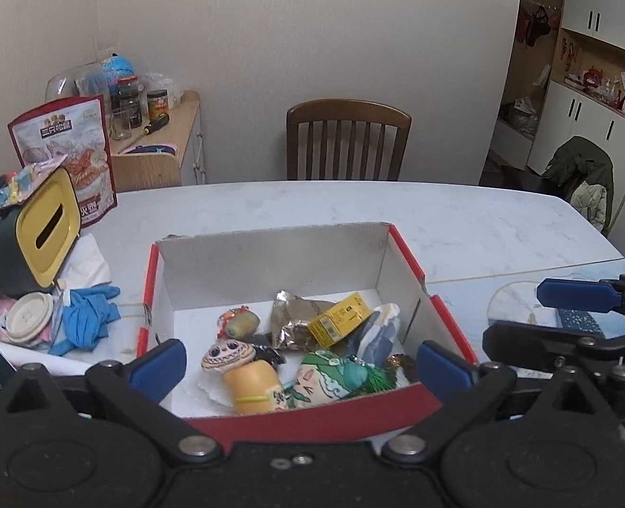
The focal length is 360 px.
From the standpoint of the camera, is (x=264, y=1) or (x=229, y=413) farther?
(x=264, y=1)

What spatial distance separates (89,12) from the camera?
74.1 cm

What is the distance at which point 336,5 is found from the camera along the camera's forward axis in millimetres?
995

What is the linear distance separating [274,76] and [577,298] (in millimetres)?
1188

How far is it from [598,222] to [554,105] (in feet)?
4.539

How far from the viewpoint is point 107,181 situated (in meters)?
0.552

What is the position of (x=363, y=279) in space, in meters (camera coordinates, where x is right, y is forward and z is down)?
(0.067, 0.462, 0.033)

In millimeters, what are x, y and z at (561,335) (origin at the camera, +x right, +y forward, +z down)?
(99, 113, 32)

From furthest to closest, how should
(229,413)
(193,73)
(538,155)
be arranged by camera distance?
(538,155)
(193,73)
(229,413)

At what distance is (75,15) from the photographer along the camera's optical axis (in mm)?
654

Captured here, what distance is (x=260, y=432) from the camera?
24.6cm

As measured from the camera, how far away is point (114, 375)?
0.270 feet

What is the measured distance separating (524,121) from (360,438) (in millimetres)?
3123

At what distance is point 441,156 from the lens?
1462 mm

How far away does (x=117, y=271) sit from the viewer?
46.8cm

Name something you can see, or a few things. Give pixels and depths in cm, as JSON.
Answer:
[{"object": "red-edged box", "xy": [311, 421], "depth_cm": 25.0}]

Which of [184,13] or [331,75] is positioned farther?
[331,75]

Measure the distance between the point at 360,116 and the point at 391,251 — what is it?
88.8 centimetres
